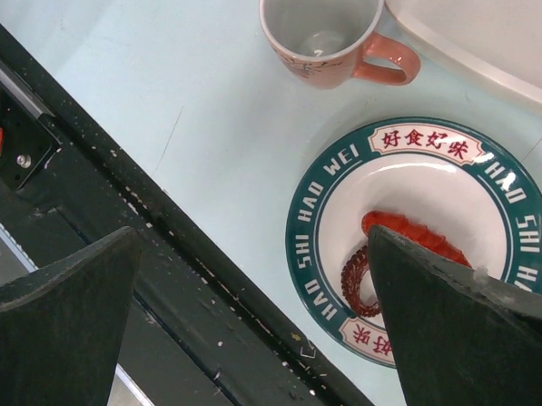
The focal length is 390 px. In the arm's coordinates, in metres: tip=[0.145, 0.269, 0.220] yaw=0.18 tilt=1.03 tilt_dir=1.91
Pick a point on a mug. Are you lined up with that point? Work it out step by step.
Mug: pixel (321, 5)
Where the gripper would land, going straight down: (308, 236)
Error right in the picture ≈ 0.018 m
Error up in the picture ≈ 0.184 m
Picture right, in the arm's axes = (cos(yaw), sin(yaw)) = (cos(0.18), sin(0.18)) = (0.984, 0.179)
Picture up, in the arm's axes = (-sin(yaw), cos(yaw)) = (-0.179, 0.984)
Move = error right * picture right + error up * picture up = 0.018 * (0.984, 0.179) + 0.184 * (-0.179, 0.984) = (-0.015, 0.184) m
Target = tip + move = (0.145, 0.269) + (-0.015, 0.184) = (0.130, 0.453) m
Length of the move = sqrt((-0.015)^2 + 0.184^2) = 0.185 m
Lined up (within 0.02 m)? 0.185 >= 0.02, so no
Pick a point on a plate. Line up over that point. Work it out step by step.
Plate: pixel (418, 167)
Where the gripper would land, going straight down: (308, 236)
Error right in the picture ≈ 0.092 m
Error up in the picture ≈ 0.057 m
Picture right, in the arm's axes = (cos(yaw), sin(yaw)) = (cos(0.18), sin(0.18)) = (0.984, 0.179)
Picture up, in the arm's axes = (-sin(yaw), cos(yaw)) = (-0.179, 0.984)
Move = error right * picture right + error up * picture up = 0.092 * (0.984, 0.179) + 0.057 * (-0.179, 0.984) = (0.080, 0.073) m
Target = tip + move = (0.145, 0.269) + (0.080, 0.073) = (0.225, 0.342) m
Length of the move = sqrt(0.080^2 + 0.073^2) = 0.108 m
Already lined up (within 0.02 m)? 0.108 >= 0.02, so no
